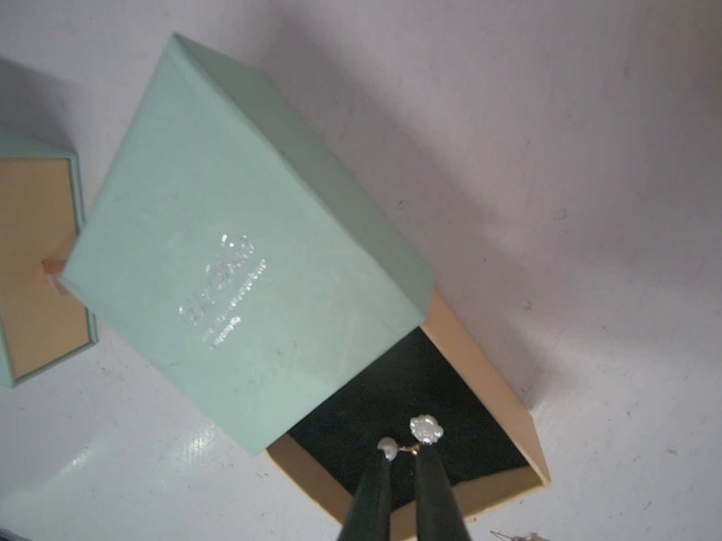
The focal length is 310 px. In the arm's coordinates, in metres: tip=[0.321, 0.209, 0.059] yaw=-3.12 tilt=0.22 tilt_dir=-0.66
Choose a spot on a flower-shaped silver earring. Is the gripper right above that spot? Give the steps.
Flower-shaped silver earring: at (425, 428)
Where the gripper would land: (397, 384)
Gap right in the picture ≈ 0.013 m
Gap up in the picture ≈ -0.018 m
Picture right, in the arm's axes = (cos(yaw), sin(yaw)) = (cos(-3.12), sin(-3.12)) = (-1.000, -0.022)
Picture up, in the arm's axes = (-sin(yaw), cos(yaw)) = (0.022, -1.000)
Move = gap right × picture right + gap up × picture up = 0.013 × (-1.000, -0.022) + (-0.018) × (0.022, -1.000) = (-0.013, 0.018) m
Goal = tip + move = (0.321, 0.209) + (-0.013, 0.018) = (0.308, 0.227) m
Distance to move = √((-0.013)² + 0.018²) = 0.022 m
Lined up (within 0.02 m)? 0.022 ≥ 0.02, so no
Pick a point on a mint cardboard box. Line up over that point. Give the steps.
Mint cardboard box: at (229, 239)
Where the gripper would land: (397, 384)
Gap right in the picture ≈ -0.049 m
Gap up in the picture ≈ 0.060 m
Picture right, in the arm's axes = (cos(yaw), sin(yaw)) = (cos(-3.12), sin(-3.12)) = (-1.000, -0.022)
Picture up, in the arm's axes = (-sin(yaw), cos(yaw)) = (0.022, -1.000)
Move = gap right × picture right + gap up × picture up = -0.049 × (-1.000, -0.022) + 0.060 × (0.022, -1.000) = (0.050, -0.059) m
Goal = tip + move = (0.321, 0.209) + (0.050, -0.059) = (0.371, 0.150) m
Distance to move = √(0.050² + (-0.059)²) = 0.077 m
Lined up already (within 0.02 m)? 0.077 ≥ 0.02, so no
